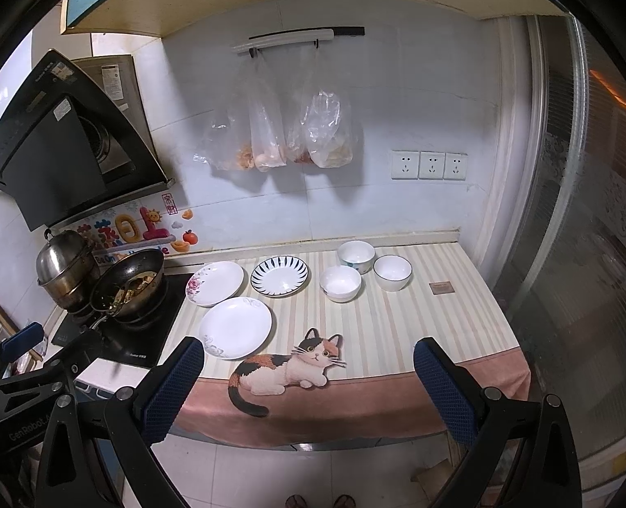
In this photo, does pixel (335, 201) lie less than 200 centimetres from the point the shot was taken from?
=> yes
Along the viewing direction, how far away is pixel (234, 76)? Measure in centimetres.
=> Somewhere near 52.7 centimetres.
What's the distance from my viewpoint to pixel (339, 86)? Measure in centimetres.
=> It's 52.0 centimetres away.
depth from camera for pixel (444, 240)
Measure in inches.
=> Pixel (444, 240) sits about 33.0 inches away.
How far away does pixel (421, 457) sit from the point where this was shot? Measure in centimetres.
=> Approximately 81.6 centimetres.
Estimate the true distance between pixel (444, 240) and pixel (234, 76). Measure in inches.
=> Roughly 33.8 inches.
